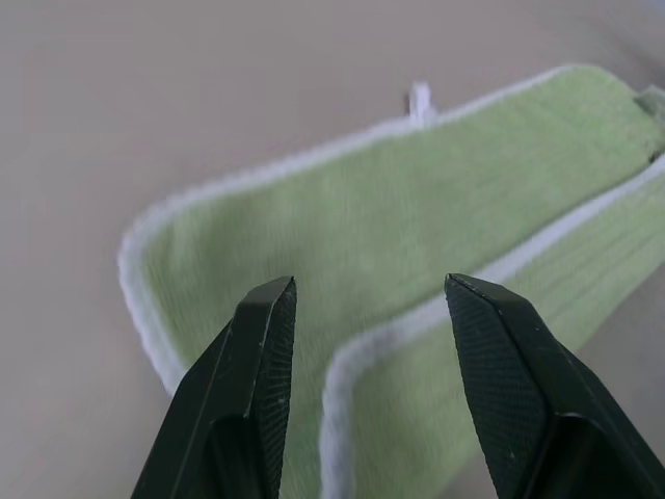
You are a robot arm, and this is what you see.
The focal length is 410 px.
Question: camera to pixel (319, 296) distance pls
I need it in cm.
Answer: 16 centimetres.

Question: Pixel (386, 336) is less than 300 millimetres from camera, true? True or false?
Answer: True.

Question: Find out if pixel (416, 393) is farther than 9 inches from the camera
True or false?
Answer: False.

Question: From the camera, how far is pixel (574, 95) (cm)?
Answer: 31 centimetres.

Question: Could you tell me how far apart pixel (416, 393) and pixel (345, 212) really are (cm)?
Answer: 8 centimetres.

